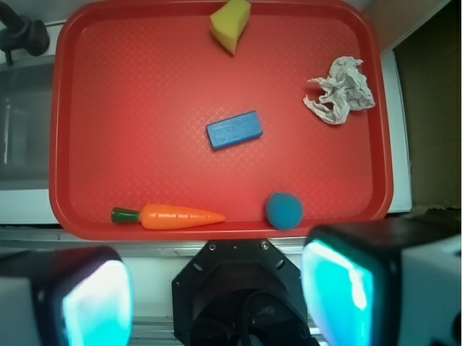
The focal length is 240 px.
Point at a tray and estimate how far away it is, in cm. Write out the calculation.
Pixel: (144, 109)
Edge pixels: (52, 120), (386, 120)
Size in the image = 386 - 52 = 334 px
Real size: about 39.6 cm
Distance = focal length * real size / size in the image = 240 * 39.6 / 334 = 28.5 cm
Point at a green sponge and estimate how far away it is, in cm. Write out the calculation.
Pixel: (231, 24)
Edge pixels: (210, 15), (243, 29)
Size in the image = sqrt((243 - 210)^2 + (29 - 15)^2) = 36 px
Real size: about 4.3 cm
Distance = focal length * real size / size in the image = 240 * 4.3 / 36 = 28.7 cm
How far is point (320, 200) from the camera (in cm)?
28.5
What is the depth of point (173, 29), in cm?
29.4
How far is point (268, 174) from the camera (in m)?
0.28
